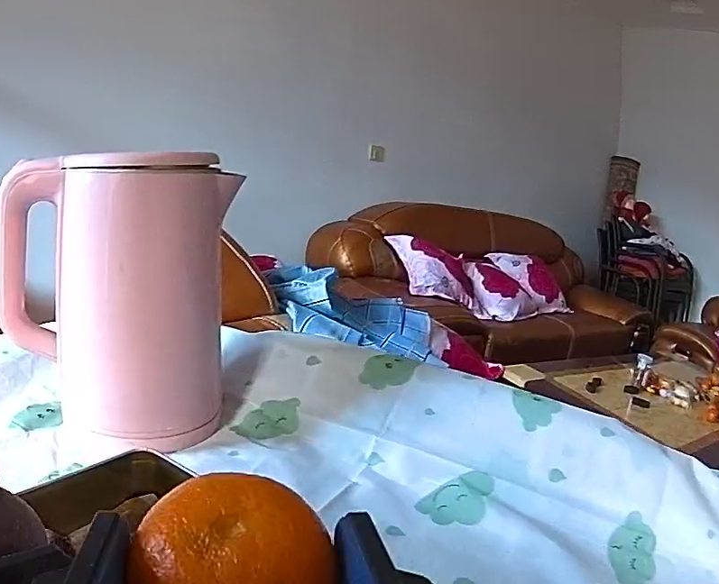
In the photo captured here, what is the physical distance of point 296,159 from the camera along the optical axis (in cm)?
279.9

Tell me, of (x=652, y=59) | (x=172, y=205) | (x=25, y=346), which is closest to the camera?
(x=172, y=205)

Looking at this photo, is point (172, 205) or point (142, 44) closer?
point (172, 205)

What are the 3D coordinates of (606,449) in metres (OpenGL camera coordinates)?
(0.204, -0.115, -0.403)

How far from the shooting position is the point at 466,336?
2363 millimetres

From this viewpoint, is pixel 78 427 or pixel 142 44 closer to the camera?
pixel 78 427

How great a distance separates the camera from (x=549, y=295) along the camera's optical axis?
3.078m

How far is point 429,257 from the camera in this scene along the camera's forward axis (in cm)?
259.6

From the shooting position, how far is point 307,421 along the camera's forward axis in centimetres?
45.9

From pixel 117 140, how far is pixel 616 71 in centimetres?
411.0

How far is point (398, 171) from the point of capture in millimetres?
3165

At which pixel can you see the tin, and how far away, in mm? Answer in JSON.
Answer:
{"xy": [96, 479], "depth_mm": 286}

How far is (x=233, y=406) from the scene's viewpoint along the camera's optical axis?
1.579 feet

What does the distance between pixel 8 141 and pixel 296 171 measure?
141.7cm

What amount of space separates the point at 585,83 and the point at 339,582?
4700mm

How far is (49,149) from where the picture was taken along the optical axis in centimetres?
210.6

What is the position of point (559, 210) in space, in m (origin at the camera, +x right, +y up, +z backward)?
(1.549, 0.654, -4.038)

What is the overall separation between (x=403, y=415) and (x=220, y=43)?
8.171 ft
